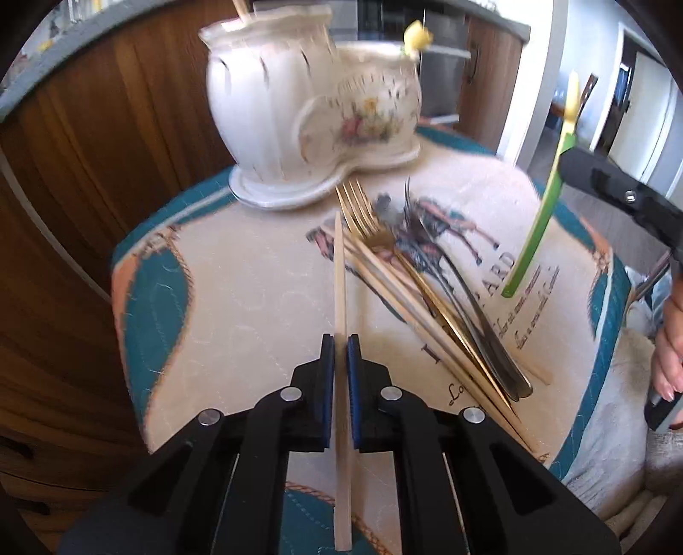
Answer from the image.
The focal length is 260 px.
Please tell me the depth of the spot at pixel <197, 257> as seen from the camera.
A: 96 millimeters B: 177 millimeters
B: 177 millimeters
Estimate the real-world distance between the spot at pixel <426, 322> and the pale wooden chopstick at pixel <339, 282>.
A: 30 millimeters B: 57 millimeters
B: 57 millimeters
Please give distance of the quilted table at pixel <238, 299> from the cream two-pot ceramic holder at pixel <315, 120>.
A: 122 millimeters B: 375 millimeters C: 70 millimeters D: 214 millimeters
A: 122 millimeters
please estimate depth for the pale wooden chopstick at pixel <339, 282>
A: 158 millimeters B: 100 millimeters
A: 158 millimeters
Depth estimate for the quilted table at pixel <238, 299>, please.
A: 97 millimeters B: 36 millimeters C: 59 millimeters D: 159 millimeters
D: 159 millimeters
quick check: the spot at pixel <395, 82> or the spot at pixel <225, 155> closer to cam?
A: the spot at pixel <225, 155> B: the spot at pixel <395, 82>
B: the spot at pixel <395, 82>
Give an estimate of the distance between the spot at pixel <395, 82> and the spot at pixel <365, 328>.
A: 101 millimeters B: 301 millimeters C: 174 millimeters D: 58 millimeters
C: 174 millimeters
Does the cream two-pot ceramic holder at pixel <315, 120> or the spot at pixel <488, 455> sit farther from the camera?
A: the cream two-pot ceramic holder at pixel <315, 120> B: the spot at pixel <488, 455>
A: the cream two-pot ceramic holder at pixel <315, 120>
